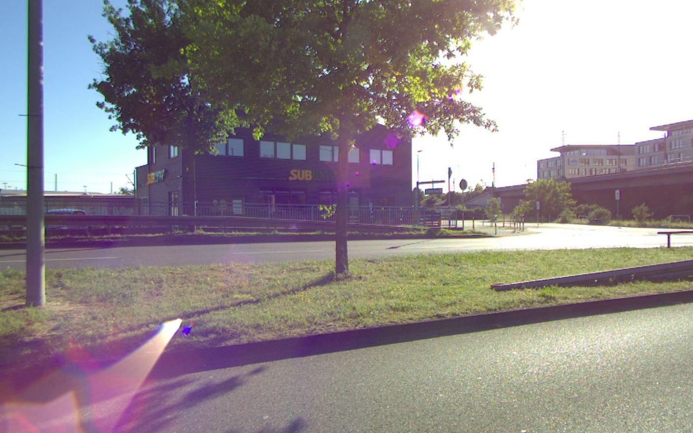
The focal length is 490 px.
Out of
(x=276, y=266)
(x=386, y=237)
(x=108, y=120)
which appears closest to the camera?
(x=276, y=266)

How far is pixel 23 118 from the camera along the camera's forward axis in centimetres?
571

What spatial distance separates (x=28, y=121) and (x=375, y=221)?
19832 mm

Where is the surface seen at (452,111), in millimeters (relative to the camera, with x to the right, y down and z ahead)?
(1928, -1861, 9087)

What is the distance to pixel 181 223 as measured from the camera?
19.7m

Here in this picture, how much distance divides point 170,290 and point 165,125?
37.2 feet

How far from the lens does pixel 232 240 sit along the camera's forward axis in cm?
1658

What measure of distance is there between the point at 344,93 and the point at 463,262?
16.7 feet

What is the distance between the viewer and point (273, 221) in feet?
60.9

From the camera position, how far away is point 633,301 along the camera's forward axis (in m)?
8.02

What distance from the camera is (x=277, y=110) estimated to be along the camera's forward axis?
26.4 feet

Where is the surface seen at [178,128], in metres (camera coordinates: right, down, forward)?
(-5.98, -3.02, 17.07)

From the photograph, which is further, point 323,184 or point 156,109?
point 323,184

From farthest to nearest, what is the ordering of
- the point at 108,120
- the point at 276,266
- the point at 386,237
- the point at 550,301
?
the point at 386,237 → the point at 108,120 → the point at 276,266 → the point at 550,301

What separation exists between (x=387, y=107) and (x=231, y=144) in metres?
20.9

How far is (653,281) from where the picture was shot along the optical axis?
30.5ft

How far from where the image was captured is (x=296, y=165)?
32.1 m

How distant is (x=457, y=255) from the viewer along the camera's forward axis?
12292mm

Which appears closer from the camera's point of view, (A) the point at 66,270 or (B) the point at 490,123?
(A) the point at 66,270

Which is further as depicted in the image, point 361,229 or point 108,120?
point 361,229

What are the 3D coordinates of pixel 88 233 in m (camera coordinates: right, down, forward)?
(-8.01, 0.50, 14.78)

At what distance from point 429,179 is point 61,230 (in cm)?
2252

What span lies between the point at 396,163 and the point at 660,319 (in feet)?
102
